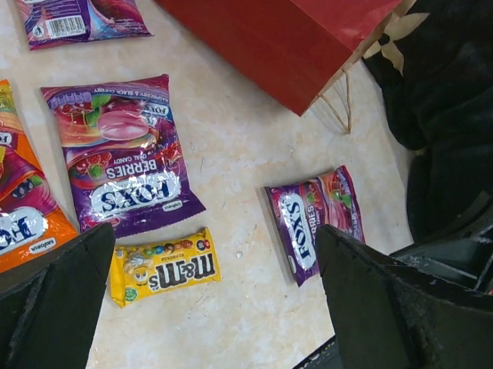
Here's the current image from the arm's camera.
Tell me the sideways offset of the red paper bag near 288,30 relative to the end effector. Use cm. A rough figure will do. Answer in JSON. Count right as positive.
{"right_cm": 7}
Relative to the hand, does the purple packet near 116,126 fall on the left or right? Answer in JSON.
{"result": "left"}
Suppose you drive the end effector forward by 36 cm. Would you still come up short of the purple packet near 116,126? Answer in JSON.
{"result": false}
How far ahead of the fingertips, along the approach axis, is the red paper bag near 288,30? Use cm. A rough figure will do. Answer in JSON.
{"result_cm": 24}
